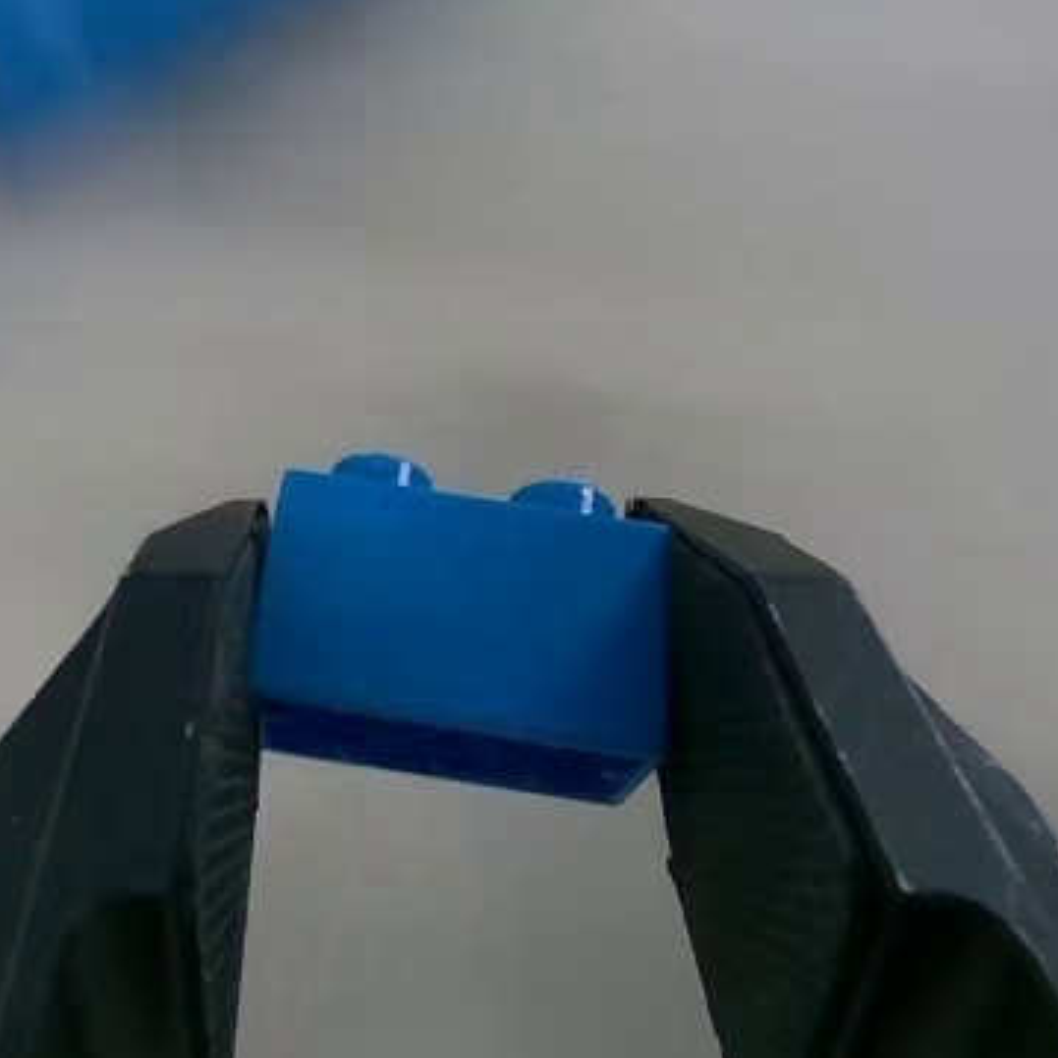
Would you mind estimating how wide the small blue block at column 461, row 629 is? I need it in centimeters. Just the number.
2.2
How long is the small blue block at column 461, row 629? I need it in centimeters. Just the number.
3.1
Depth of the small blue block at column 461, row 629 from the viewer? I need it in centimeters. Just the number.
8.8
